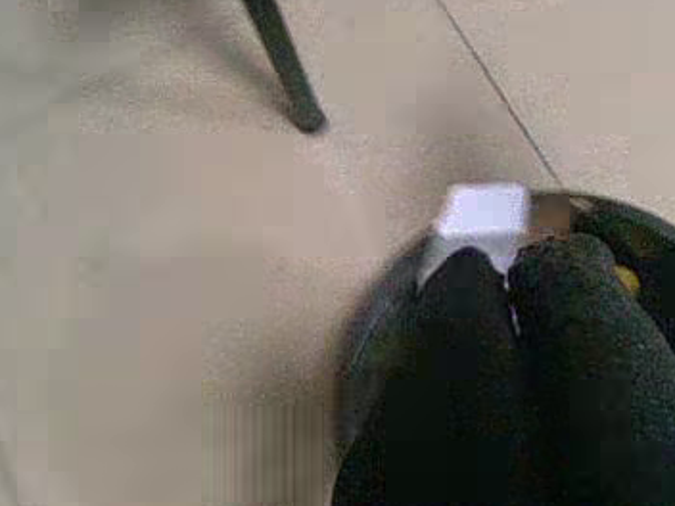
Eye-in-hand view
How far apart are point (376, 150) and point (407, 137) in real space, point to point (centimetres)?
3.0 cm
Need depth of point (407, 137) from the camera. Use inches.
27.4 in
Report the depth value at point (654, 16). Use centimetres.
69.0 cm
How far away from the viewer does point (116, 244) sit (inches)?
28.1 in
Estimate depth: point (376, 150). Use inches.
27.4 in
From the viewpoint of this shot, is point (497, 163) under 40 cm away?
no
